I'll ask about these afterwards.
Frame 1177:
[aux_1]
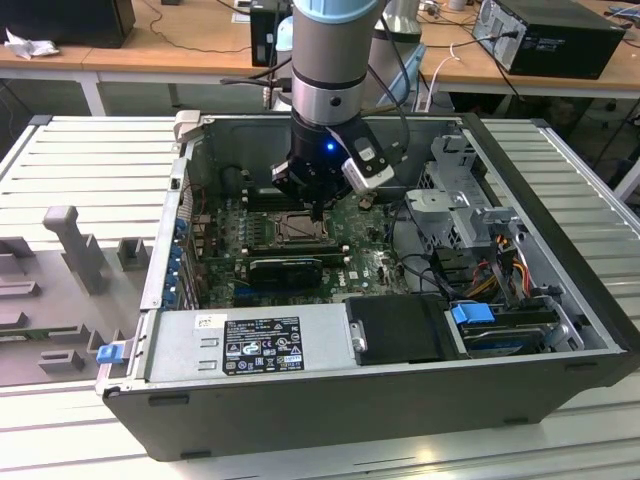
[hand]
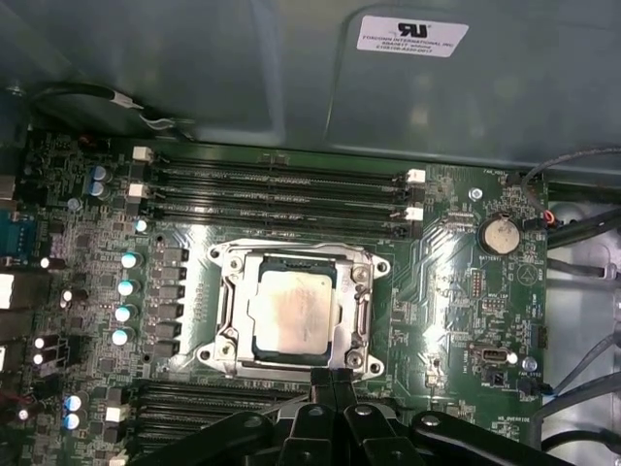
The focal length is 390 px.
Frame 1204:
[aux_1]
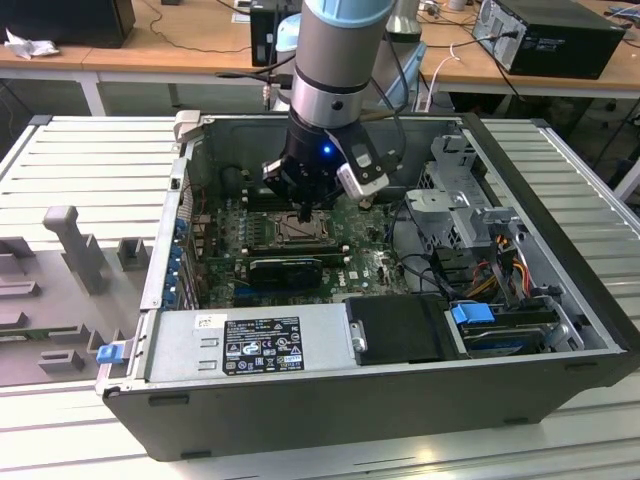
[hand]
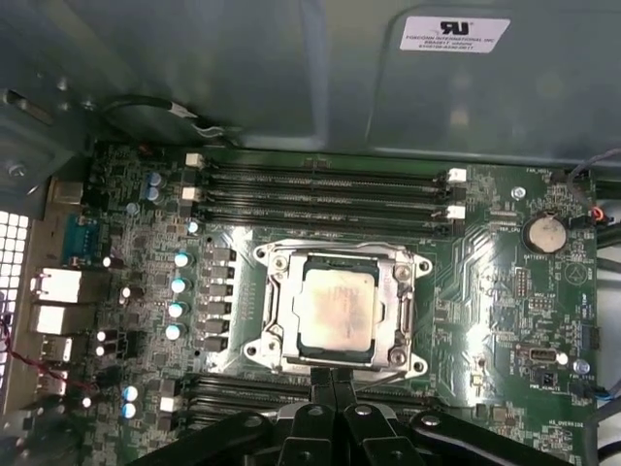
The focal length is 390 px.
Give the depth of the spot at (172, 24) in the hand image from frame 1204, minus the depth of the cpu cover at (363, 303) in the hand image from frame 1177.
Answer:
-0.079 meters
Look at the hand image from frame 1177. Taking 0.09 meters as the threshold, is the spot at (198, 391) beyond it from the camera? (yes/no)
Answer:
Yes
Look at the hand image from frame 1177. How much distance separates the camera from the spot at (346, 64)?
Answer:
About 0.132 meters
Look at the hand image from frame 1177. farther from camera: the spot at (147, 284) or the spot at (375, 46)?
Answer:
The spot at (147, 284)
